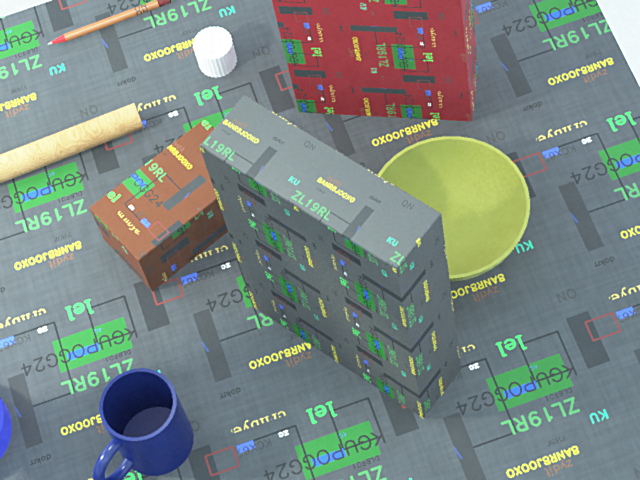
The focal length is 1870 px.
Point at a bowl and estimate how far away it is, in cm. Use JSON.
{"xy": [466, 198], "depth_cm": 169.3}
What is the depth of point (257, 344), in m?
1.66
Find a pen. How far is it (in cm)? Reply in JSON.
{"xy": [111, 20], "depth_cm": 183.1}
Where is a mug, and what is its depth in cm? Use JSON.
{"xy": [140, 416], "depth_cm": 163.1}
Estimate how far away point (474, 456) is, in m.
1.58
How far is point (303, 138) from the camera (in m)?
1.42
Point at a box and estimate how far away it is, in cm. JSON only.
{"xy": [337, 254], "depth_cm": 141.4}
